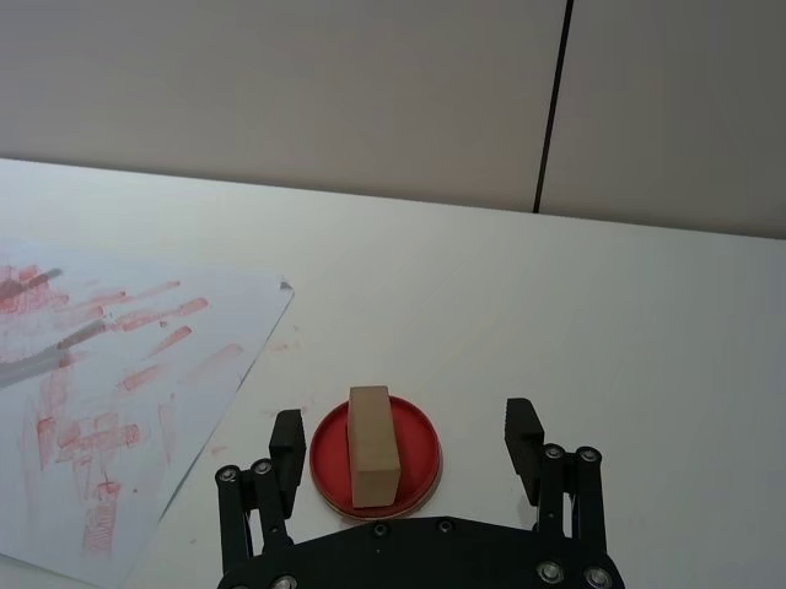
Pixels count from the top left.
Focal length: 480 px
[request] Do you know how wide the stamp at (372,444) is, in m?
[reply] 0.02
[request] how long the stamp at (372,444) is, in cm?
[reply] 5
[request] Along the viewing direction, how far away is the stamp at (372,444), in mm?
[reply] 214
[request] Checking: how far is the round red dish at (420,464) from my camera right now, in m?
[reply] 0.24
